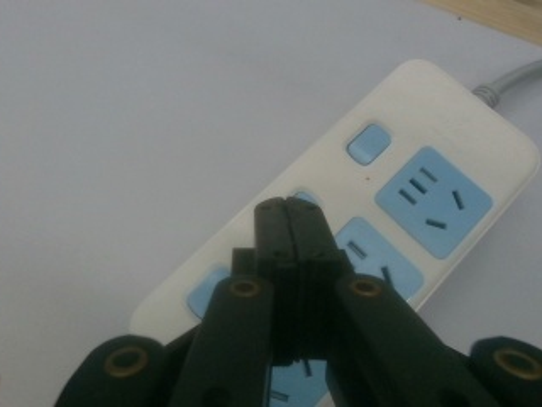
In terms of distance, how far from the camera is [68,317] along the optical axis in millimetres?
152

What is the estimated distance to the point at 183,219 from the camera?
0.167m

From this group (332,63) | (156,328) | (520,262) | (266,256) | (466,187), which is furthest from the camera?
(332,63)

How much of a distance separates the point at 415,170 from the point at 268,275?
0.094 metres

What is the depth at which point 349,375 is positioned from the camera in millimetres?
66

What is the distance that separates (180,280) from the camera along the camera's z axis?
0.131 metres

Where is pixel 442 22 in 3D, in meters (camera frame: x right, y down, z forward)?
(0.094, -0.099, 0.206)

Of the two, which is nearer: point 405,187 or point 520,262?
point 405,187

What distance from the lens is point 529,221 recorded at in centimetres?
17.7

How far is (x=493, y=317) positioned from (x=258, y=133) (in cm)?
13.4

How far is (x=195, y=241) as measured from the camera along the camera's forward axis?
0.165 meters

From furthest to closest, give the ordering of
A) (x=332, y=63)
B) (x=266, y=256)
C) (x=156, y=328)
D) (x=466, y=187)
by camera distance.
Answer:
(x=332, y=63)
(x=466, y=187)
(x=156, y=328)
(x=266, y=256)

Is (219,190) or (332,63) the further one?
(332,63)

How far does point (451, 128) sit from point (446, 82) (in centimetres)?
2.2

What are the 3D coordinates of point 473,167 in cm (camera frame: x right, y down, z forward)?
(8.0, -1.4, 14.9)

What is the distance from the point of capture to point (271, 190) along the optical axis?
0.143 meters

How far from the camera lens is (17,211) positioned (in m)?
0.163

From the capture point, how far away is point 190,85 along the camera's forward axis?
0.608 ft

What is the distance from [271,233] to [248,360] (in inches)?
1.52

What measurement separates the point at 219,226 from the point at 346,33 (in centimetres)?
12.5

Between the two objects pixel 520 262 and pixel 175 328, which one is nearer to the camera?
pixel 175 328

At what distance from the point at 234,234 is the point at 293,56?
108 millimetres

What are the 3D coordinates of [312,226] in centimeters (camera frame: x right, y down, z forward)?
(1.0, 0.6, 9.1)
